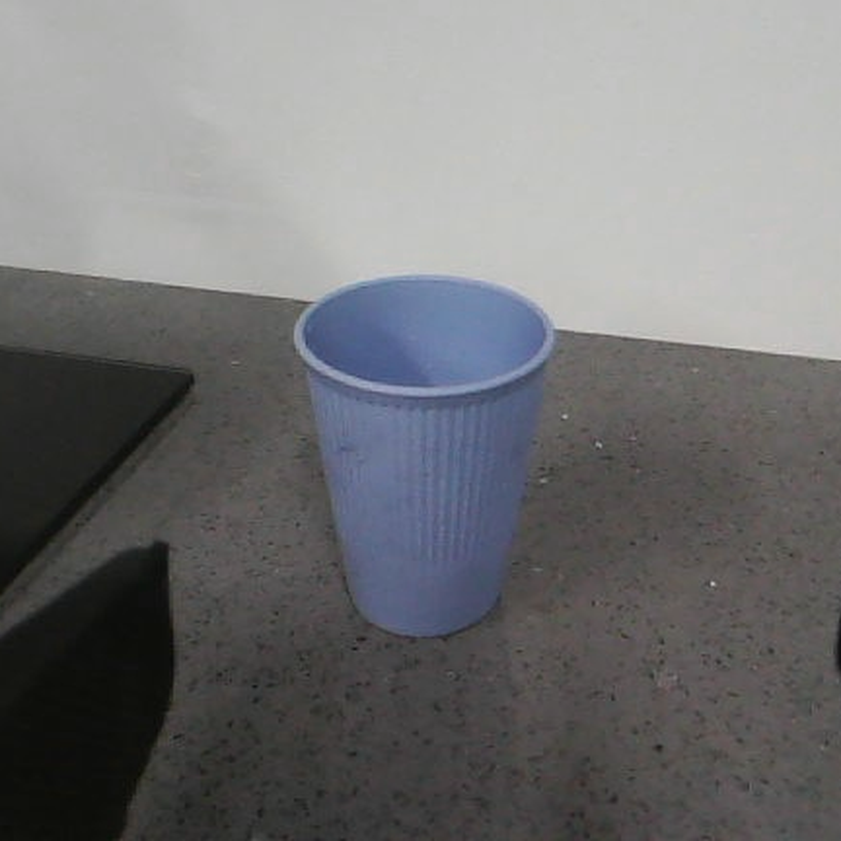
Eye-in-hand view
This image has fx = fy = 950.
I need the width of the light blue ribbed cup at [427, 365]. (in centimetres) roughly 6.8 cm
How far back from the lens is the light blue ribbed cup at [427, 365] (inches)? roughly 13.7 in
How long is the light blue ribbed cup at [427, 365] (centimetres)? roughly 12.2 cm
